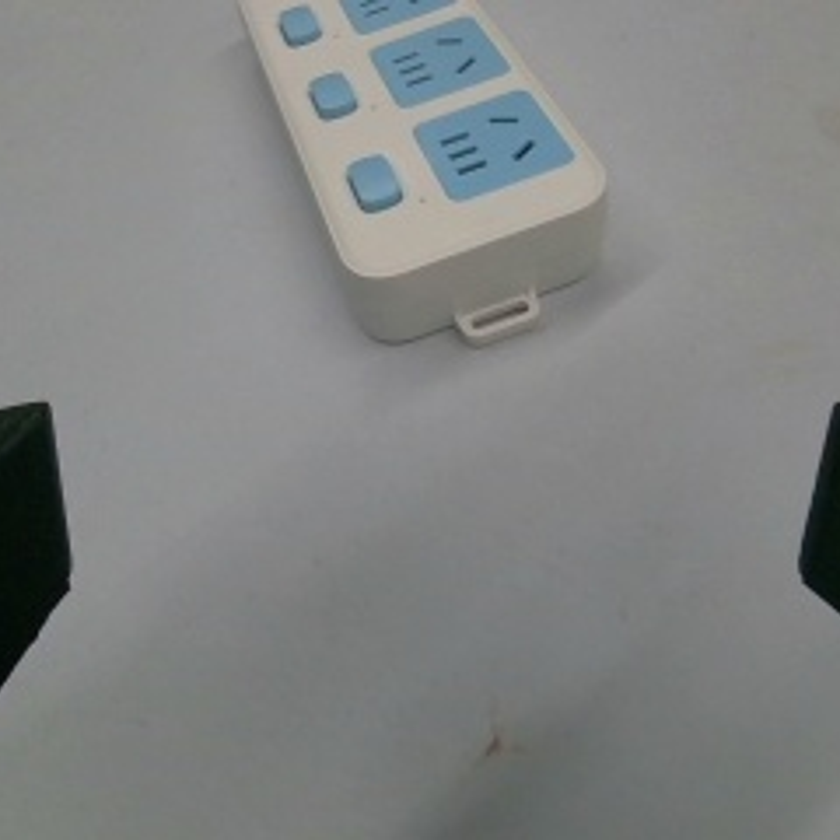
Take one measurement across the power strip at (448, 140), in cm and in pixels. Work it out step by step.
Real span ≈ 6.9 cm
Edge pixels: (313, 191), (552, 102)
Span in the image = √((552 − 313)² + (191 − 102)²) = 255 px
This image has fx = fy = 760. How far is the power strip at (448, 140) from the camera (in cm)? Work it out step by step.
Depth = focal length × real span / span in the image = 760 × 6.9 / 255 = 20.6 cm
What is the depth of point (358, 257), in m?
0.189
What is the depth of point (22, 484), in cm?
8.1
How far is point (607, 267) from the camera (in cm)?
21.0
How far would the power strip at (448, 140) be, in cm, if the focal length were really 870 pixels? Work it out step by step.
Depth = focal length × real span / span in the image = 870 × 6.9 / 255 = 23.5 cm
